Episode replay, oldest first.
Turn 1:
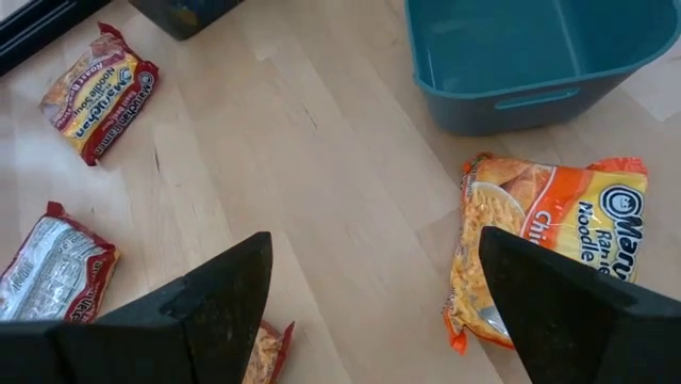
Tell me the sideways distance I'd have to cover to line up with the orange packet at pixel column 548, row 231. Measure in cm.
11.8 cm right
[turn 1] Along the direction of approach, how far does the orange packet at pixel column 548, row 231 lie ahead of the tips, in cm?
About 9.4 cm
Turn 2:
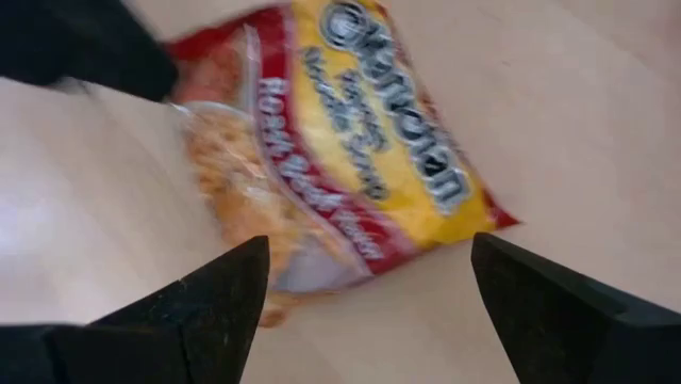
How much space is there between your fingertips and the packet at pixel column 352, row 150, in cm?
About 4.0 cm
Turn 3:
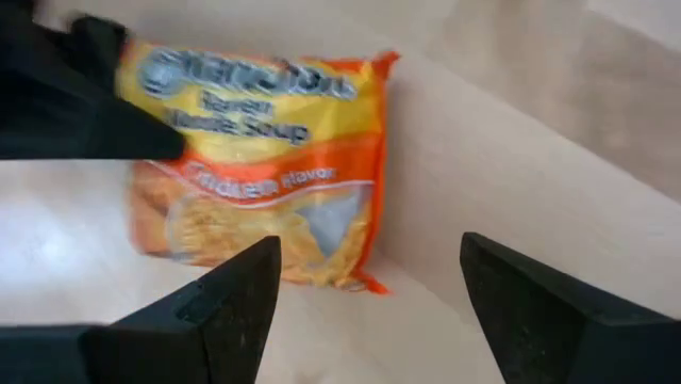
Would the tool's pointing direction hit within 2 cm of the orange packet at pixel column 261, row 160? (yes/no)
No
